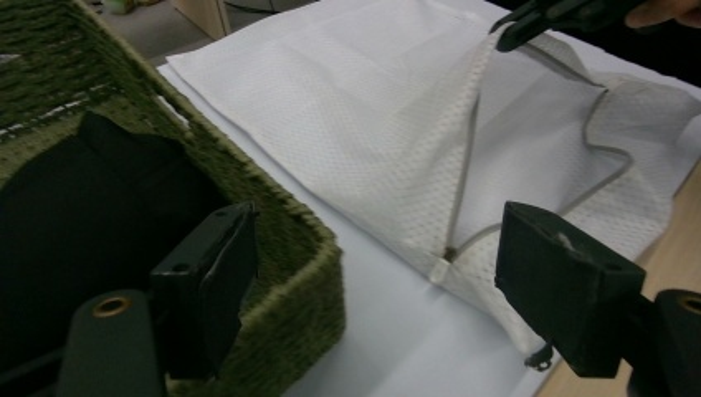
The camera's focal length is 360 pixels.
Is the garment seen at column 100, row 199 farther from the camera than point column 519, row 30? no
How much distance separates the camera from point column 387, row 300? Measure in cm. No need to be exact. 26
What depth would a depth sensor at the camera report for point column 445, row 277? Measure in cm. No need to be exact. 27
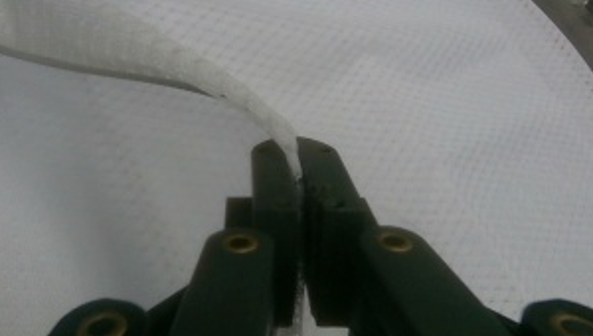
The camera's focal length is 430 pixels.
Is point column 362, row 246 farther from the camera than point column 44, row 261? no
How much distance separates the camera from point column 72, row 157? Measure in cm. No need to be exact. 17
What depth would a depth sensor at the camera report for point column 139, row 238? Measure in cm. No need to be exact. 17
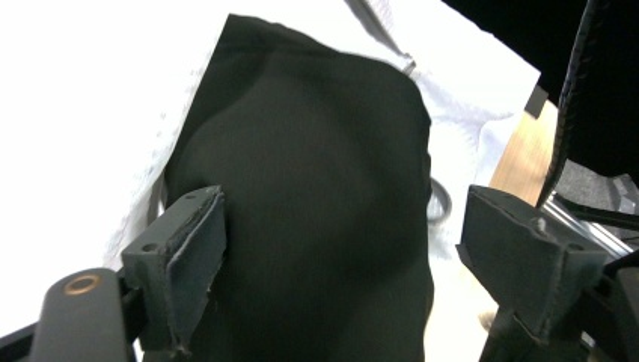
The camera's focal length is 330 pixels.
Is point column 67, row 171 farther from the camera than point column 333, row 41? no
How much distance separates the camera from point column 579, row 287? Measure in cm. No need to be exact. 6
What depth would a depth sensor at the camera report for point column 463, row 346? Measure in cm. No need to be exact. 23
